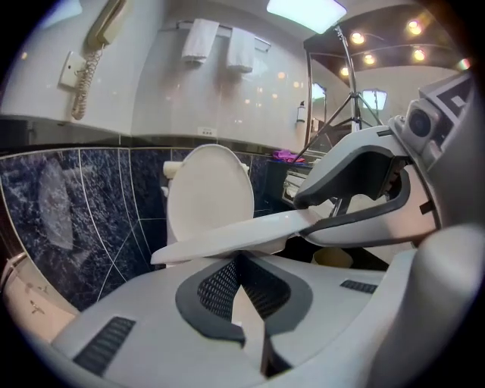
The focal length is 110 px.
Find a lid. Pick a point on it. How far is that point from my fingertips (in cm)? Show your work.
Where the fingertips would meet: pixel (248, 245), depth ~ 11.0 cm
Lid: pixel (211, 190), depth ~ 44.9 cm
Forward = object depth - fingertip depth = 44.9 - 11.0 = 33.9 cm
Right of the fingertips ~ -12.5 cm
Down from the fingertips ~ -6.3 cm
Total distance = sqrt(forward**2 + right**2 + down**2) = sqrt(33.9**2 + (-12.5)**2 + (-6.3)**2) = 36.7 cm
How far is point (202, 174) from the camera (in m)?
0.430
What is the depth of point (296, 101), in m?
0.682
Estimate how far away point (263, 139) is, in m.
0.691
